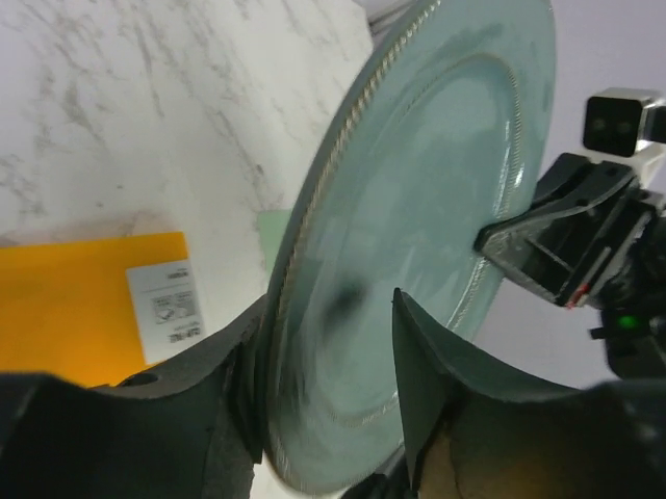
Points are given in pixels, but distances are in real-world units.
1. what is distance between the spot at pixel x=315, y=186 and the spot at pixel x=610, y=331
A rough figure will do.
35 centimetres
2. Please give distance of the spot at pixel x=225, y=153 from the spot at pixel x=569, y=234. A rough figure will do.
31 centimetres
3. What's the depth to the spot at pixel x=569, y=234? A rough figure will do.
27 centimetres
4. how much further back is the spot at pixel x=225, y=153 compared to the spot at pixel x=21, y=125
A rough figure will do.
15 centimetres
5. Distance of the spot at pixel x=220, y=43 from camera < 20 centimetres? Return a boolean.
false
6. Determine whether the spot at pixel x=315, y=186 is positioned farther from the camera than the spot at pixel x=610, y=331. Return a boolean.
false
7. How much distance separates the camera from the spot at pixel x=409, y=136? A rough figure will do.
14 centimetres
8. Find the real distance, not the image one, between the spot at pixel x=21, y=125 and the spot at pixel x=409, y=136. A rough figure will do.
27 centimetres
